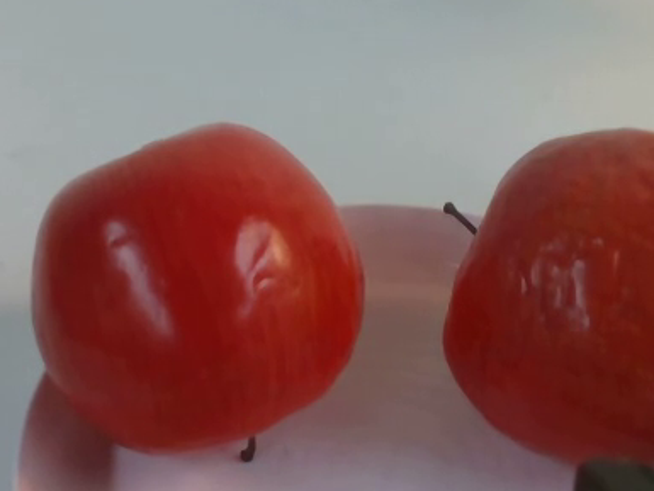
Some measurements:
what is distance of pixel column 70, row 265 to the camera
Round it. around 21 centimeters
Depth to pixel column 632, row 352, please. Round it. around 20 centimeters
Between pixel column 2, row 359 and pixel column 632, row 352, what's the distance? Round it. around 18 centimeters
Camera distance of pixel column 449, row 90? Round it. around 41 centimeters
is pixel column 367, row 306 nearer to camera compared to pixel column 231, row 101
Yes or no? yes
Next: pixel column 17, row 206 or pixel column 2, row 359, which is closer to the camera? pixel column 2, row 359
Based on this photo, what's the distance between pixel column 17, row 206 and pixel column 231, row 101? Round it. around 10 centimeters
